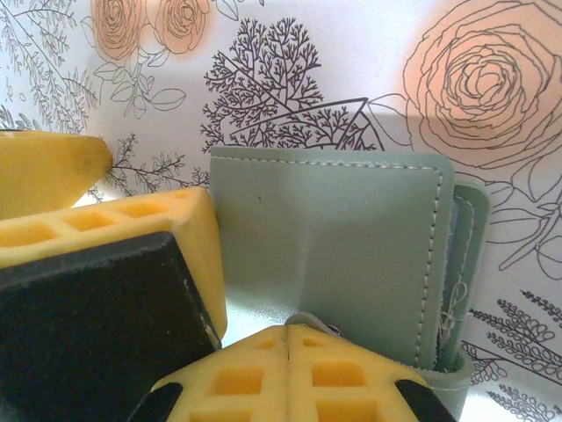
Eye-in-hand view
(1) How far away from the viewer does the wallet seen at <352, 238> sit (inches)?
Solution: 3.3 in.
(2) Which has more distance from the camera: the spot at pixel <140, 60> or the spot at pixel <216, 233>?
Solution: The spot at pixel <140, 60>.
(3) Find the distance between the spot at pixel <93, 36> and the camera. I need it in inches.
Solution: 6.2 in.
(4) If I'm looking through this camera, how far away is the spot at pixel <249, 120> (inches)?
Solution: 4.5 in.
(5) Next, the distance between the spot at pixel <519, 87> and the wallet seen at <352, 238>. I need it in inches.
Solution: 1.9 in.
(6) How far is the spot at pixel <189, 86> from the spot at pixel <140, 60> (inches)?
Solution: 1.3 in.
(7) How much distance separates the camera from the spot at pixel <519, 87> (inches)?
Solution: 2.9 in.
